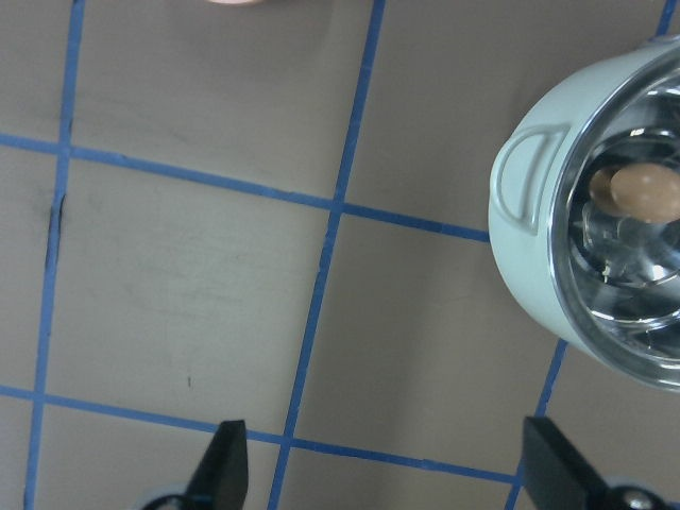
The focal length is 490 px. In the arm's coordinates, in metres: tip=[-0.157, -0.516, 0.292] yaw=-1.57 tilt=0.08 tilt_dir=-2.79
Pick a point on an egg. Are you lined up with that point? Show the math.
Egg: pixel (643, 188)
Spot straight below the gripper: (347, 261)
Offset right in the picture ~ 0.222 m
Offset up in the picture ~ 0.068 m
Picture right, in the arm's axes = (cos(yaw), sin(yaw)) = (cos(-1.57), sin(-1.57)) = (0.001, -1.000)
Picture up, in the arm's axes = (-sin(yaw), cos(yaw)) = (1.000, 0.001)
Move = offset right * picture right + offset up * picture up = 0.222 * (0.001, -1.000) + 0.068 * (1.000, 0.001) = (0.068, -0.222) m
Target = tip + move = (-0.157, -0.516) + (0.068, -0.222) = (-0.089, -0.738) m
Distance to move = sqrt(0.068**2 + (-0.222)**2) = 0.232 m
Lined up (within 0.02 m)? 0.232 >= 0.02, so no
